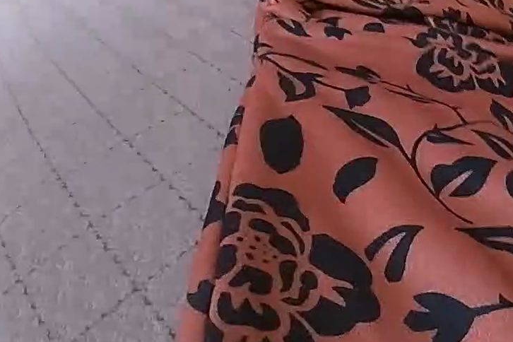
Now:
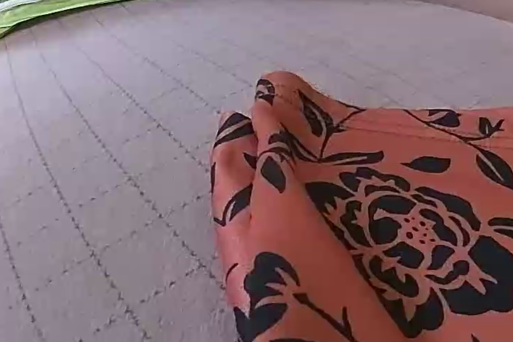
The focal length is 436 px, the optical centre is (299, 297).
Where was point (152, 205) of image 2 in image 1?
[156, 85]
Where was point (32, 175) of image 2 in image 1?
[50, 76]
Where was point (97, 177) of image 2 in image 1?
[108, 71]
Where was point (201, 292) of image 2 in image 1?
[198, 136]
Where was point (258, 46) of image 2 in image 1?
out of view
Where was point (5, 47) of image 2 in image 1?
out of view
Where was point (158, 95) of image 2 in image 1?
[156, 12]
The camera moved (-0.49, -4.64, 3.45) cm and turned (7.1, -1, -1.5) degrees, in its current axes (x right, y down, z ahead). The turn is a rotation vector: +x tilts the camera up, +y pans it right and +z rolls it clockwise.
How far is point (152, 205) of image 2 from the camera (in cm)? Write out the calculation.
Match in image 1: (156, 85)
Lens distortion: too large to triangulate
Depth by eye ~ 17.4 cm
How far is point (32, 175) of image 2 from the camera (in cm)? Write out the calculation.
Match in image 1: (50, 76)
Lens distortion: too large to triangulate
Depth by eye ~ 18.8 cm
